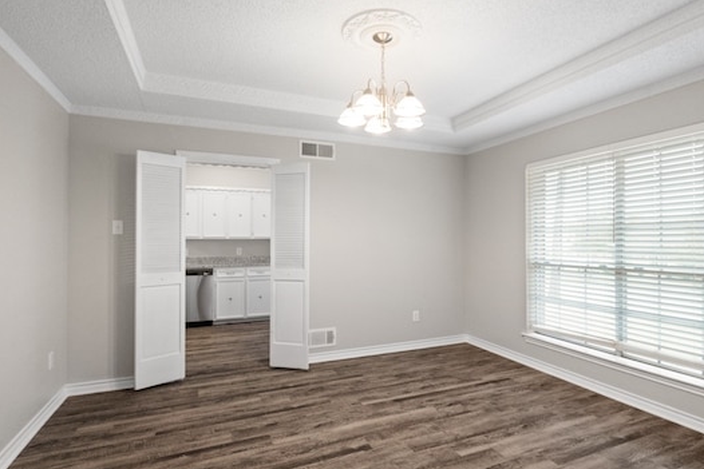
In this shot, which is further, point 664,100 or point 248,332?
point 248,332

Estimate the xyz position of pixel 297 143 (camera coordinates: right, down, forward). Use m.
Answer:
(-0.60, -1.02, 4.50)

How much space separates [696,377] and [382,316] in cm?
304

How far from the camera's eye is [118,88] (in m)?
3.39

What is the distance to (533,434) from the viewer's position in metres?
2.58

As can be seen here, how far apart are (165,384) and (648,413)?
4228 mm

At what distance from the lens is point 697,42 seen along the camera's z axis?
2.33 metres

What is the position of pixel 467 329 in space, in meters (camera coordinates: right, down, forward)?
(1.58, 1.30, 5.12)

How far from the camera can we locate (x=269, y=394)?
11.4ft

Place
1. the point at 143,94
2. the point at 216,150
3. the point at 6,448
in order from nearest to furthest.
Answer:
the point at 6,448
the point at 143,94
the point at 216,150

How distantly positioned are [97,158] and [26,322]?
1.64 metres

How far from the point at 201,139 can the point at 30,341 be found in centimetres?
227

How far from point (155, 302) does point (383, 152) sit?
117 inches

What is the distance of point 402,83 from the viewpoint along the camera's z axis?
11.5 feet

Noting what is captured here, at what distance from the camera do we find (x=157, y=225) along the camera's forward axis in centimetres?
377

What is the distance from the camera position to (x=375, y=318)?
15.5 feet

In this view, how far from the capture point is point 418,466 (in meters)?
2.26

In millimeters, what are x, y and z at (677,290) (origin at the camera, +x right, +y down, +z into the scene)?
(2514, 434, 2781)

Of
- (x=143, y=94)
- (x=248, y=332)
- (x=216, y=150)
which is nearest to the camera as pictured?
(x=143, y=94)

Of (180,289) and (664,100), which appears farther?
(180,289)

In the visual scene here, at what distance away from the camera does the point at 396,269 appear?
15.9ft

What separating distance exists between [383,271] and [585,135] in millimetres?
2615

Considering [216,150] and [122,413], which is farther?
[216,150]
